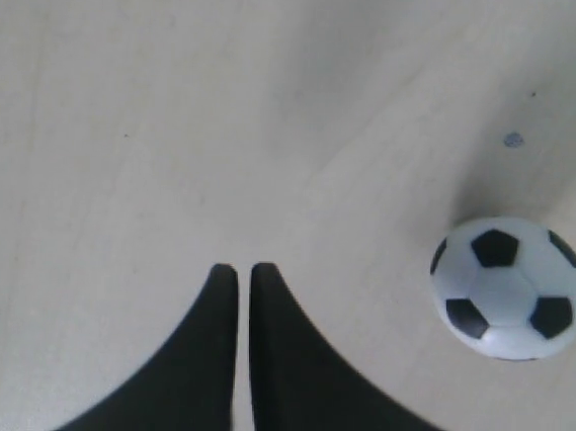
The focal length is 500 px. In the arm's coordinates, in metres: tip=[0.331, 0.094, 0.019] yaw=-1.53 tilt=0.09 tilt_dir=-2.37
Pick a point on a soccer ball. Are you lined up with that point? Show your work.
Soccer ball: pixel (504, 288)
Spot straight below the gripper: (243, 247)
Error right in the picture ≈ 0.056 m
Error up in the picture ≈ 0.010 m, ignoring height (the point only appears below the landing spot because of the viewpoint)
Picture right, in the arm's axes = (cos(yaw), sin(yaw)) = (cos(-1.53), sin(-1.53)) = (0.041, -0.999)
Picture up, in the arm's axes = (-sin(yaw), cos(yaw)) = (0.999, 0.041)
Move = error right × picture right + error up × picture up = 0.056 × (0.041, -0.999) + 0.010 × (0.999, 0.041) = (0.012, -0.056) m
Goal = tip + move = (0.331, 0.094) + (0.012, -0.056) = (0.343, 0.038) m
Distance to move = √(0.012² + (-0.056)²) = 0.057 m
Lined up (within 0.02 m)? 0.057 ≥ 0.02, so no
